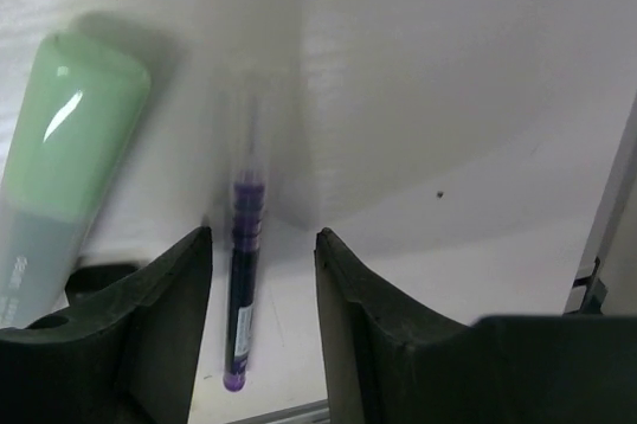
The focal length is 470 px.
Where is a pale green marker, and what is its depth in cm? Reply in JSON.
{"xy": [87, 91], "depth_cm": 9.6}
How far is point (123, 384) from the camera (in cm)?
6.8
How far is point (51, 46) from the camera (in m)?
0.094
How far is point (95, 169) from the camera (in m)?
0.108
